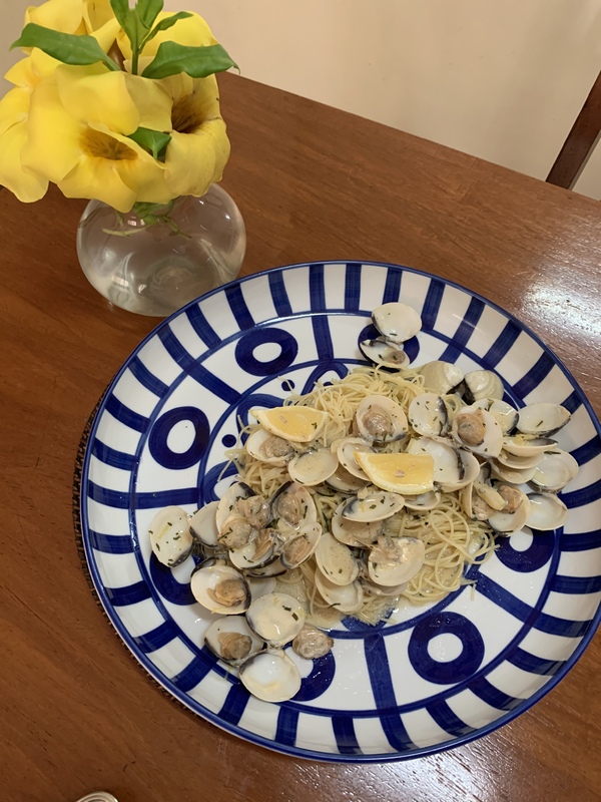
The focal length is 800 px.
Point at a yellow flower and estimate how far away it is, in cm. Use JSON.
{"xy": [96, 135], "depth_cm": 43.7}
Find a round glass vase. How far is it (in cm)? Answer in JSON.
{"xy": [161, 250], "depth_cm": 57.3}
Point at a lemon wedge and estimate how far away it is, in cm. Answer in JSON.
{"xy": [399, 471], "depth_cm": 52.3}
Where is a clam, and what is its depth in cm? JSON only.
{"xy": [447, 462], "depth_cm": 54.6}
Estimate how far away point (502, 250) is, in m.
0.649
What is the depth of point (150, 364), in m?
0.567
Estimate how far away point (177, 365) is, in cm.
58.1
